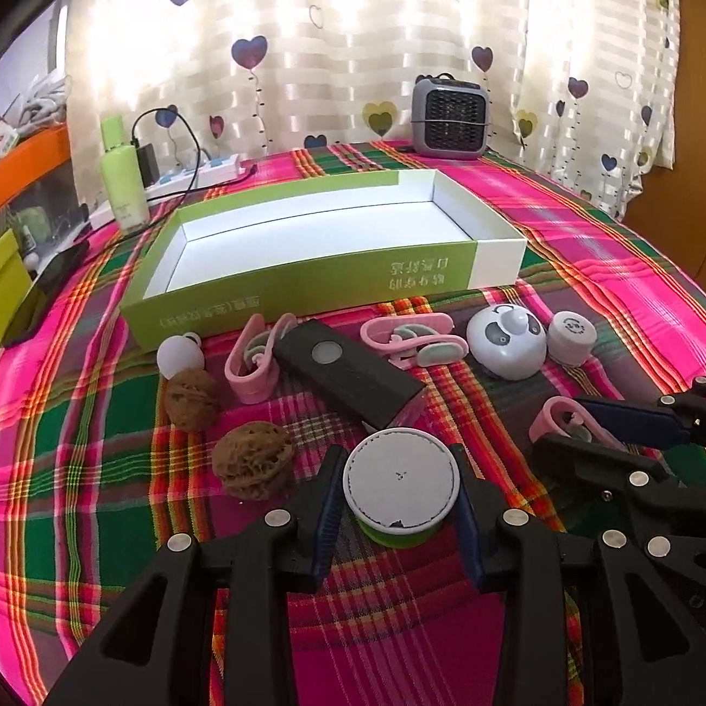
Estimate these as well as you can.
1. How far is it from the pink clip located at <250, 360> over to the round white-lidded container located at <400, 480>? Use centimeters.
Roughly 9.6 cm
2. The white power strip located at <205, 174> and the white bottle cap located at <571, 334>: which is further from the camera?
The white power strip
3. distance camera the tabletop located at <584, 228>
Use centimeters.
Roughly 29.2 cm
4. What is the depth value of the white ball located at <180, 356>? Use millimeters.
Roughly 135 mm
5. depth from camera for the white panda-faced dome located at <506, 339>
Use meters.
Roughly 0.150 m
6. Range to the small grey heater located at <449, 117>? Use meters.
Roughly 0.379 m
